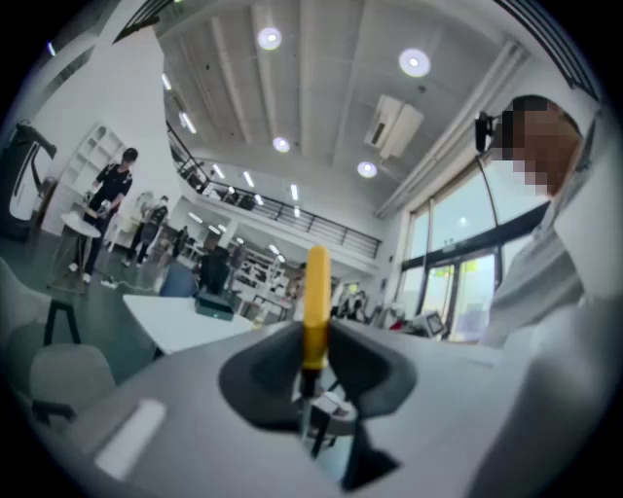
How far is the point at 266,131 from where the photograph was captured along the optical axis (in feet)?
16.694

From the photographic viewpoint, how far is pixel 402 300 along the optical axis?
3.092 metres

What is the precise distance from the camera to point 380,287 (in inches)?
150.25

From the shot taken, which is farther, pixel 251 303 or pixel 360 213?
pixel 360 213

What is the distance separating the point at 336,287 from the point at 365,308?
13.499ft

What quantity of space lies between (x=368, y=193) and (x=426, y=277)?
13.167 feet

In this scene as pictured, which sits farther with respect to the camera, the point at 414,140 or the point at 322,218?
the point at 322,218

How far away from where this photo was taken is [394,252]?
368.1cm

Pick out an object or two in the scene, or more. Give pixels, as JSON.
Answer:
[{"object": "yellow screwdriver", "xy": [316, 306]}]

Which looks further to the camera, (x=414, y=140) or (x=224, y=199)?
(x=224, y=199)

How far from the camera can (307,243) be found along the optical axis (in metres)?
4.642

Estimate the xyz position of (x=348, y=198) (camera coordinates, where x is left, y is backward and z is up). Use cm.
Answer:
(-134.6, -535.9, 191.5)

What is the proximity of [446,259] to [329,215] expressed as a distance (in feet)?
12.621

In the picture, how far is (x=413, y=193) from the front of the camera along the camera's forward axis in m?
3.506

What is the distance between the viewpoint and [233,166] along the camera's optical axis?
6.623m

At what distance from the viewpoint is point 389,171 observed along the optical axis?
3.732 meters

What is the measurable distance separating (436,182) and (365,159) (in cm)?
260.3

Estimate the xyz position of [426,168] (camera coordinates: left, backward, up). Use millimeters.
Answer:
(-2686, -2683, 1893)
